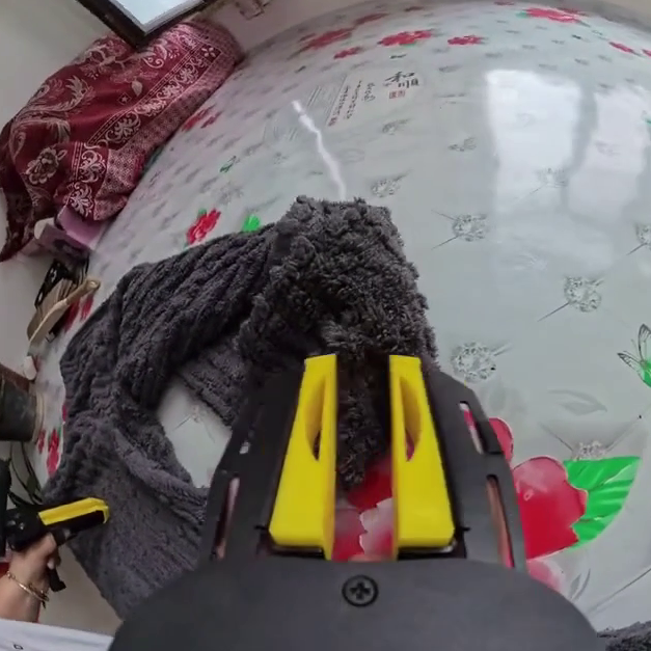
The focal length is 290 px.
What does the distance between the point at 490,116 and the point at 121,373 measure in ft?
2.10

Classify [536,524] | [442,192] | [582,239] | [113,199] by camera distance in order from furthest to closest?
[113,199], [442,192], [582,239], [536,524]

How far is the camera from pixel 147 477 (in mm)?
275

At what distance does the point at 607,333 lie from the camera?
0.18 metres

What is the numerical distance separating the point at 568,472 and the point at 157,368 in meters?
0.45

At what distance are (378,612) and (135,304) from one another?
49.8 centimetres

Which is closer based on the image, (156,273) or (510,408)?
(510,408)

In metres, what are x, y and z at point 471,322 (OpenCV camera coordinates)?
(0.130, -0.005, 0.239)

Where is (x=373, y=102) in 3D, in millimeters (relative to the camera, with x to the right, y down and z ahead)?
(80, -427, 464)

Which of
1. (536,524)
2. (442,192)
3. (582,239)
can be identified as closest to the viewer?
(536,524)

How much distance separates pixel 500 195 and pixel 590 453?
275 mm

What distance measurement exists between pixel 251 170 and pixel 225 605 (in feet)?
2.04

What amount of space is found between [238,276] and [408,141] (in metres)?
0.31

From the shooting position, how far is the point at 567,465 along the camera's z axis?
15.6cm

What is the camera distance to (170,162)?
84.5cm

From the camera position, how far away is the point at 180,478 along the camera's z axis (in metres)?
0.30

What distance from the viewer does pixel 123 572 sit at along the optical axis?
0.907 ft

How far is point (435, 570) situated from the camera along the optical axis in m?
0.04

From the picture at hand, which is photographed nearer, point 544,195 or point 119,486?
point 544,195

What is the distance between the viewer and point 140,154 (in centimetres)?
93.8

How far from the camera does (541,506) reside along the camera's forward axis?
0.502 feet

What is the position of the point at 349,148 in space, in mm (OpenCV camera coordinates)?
(33, -283, 423)

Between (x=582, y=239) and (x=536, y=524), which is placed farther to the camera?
(x=582, y=239)
